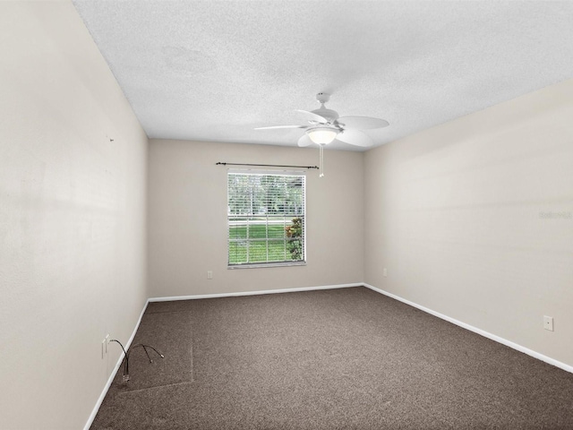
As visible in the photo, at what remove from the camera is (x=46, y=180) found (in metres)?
1.43

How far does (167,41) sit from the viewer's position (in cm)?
211

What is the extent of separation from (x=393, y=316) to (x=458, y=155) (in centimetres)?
207

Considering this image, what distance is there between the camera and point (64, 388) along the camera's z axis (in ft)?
5.32

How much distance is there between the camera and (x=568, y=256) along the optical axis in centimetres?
269

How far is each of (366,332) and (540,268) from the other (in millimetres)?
1708

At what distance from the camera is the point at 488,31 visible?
2.00 meters

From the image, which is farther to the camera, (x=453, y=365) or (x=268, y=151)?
(x=268, y=151)

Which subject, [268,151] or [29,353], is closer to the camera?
[29,353]

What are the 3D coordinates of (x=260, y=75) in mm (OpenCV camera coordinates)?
(-203, -1107, 2605)

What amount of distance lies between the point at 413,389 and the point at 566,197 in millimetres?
2005

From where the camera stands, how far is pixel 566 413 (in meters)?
2.08

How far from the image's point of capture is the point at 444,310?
3.97m

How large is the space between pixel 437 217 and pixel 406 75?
6.72 ft

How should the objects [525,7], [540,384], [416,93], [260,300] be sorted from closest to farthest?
[525,7] < [540,384] < [416,93] < [260,300]

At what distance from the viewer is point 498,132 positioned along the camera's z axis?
328 centimetres

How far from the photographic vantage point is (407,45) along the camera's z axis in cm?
215

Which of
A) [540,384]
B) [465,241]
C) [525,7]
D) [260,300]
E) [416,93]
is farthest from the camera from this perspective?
[260,300]

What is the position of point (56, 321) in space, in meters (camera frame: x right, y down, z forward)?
(-1.07, 0.49, 1.52)

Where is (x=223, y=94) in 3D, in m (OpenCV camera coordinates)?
(-0.58, -1.10, 3.00)

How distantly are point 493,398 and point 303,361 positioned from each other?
140 cm

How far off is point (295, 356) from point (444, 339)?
1.55m

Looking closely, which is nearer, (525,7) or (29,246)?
(29,246)
